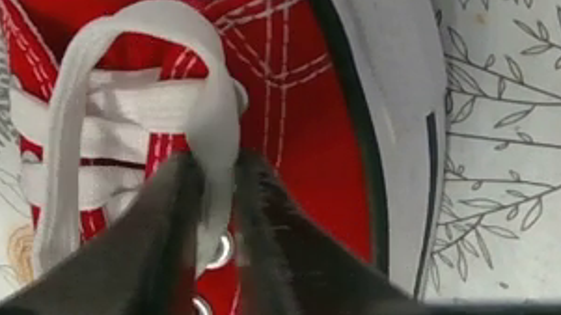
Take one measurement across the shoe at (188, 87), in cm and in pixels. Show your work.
True size ≈ 8.5 cm
Edges: (11, 113), (441, 51)
Size in pixels = sqrt((441 - 11)^2 + (113 - 51)^2) = 434 px
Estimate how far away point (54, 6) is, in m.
0.15
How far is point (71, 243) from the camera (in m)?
0.16
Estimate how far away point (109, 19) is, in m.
0.14
